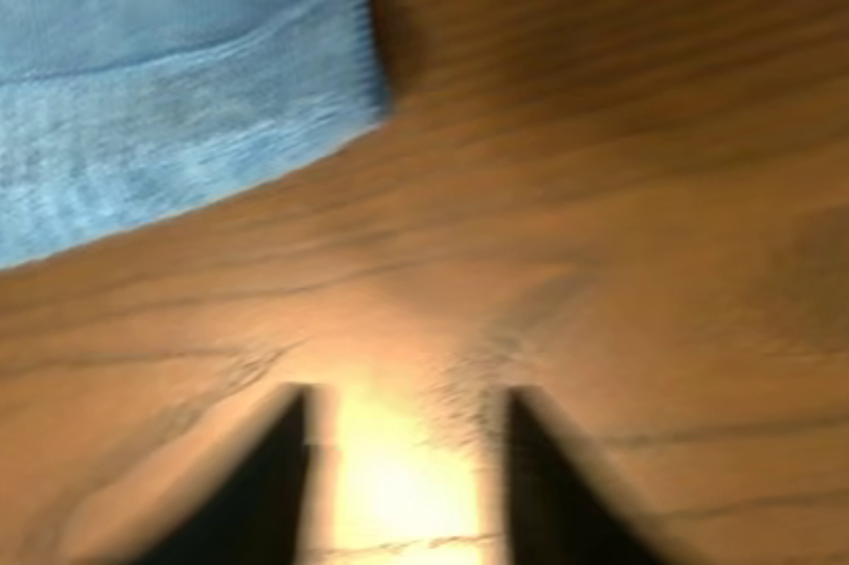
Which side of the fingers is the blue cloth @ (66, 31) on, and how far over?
left: 8.7 centimetres

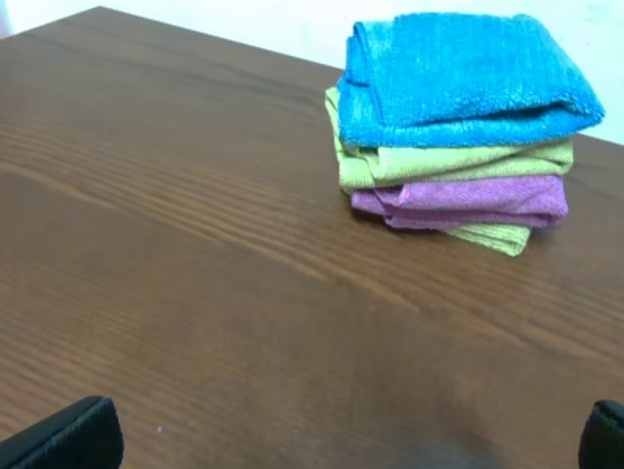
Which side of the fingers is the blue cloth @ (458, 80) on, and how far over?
right: 7.2 centimetres

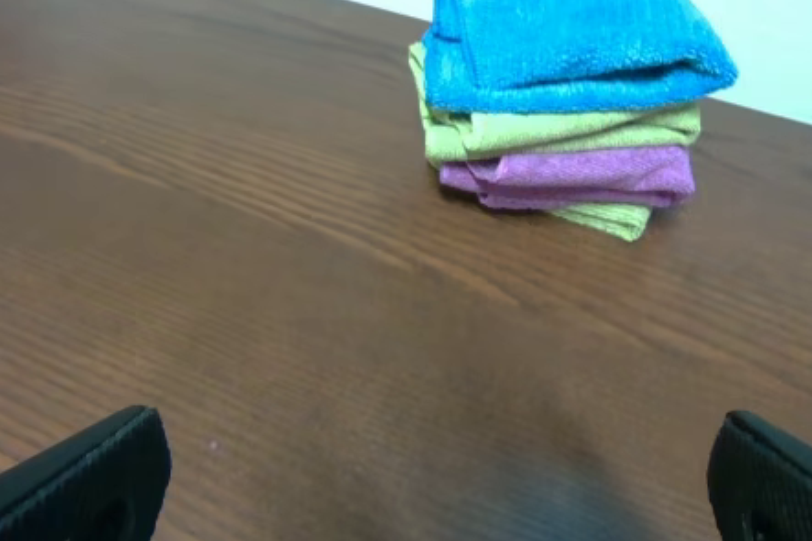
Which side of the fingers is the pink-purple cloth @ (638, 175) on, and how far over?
right: 12.0 centimetres

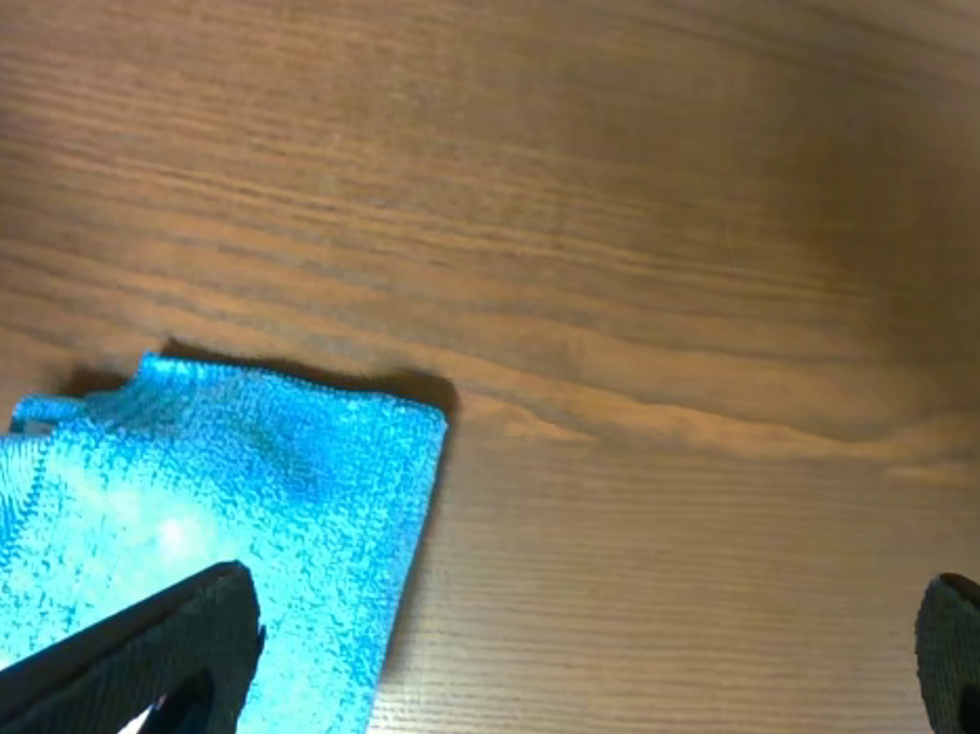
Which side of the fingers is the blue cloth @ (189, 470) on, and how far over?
left: 13.8 centimetres

